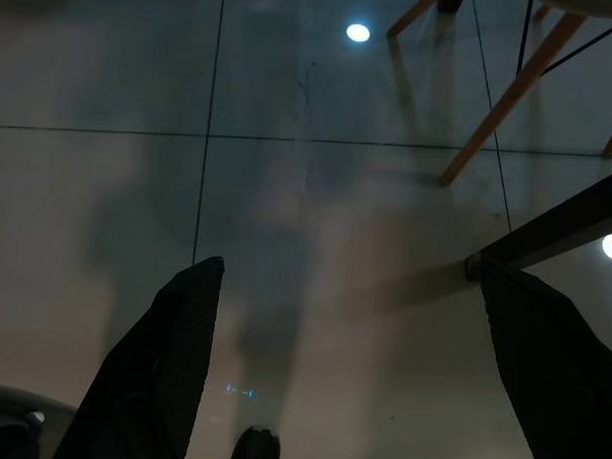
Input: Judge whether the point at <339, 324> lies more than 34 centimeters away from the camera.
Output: yes
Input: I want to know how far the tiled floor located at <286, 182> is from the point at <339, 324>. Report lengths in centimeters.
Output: 27.7
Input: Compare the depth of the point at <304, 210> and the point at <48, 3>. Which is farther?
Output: point at <48, 3>
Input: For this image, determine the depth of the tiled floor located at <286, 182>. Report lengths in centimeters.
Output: 78.2
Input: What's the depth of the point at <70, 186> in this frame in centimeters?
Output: 77.9
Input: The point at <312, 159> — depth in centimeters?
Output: 80.2
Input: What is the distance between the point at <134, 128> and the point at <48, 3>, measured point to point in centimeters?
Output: 37.8
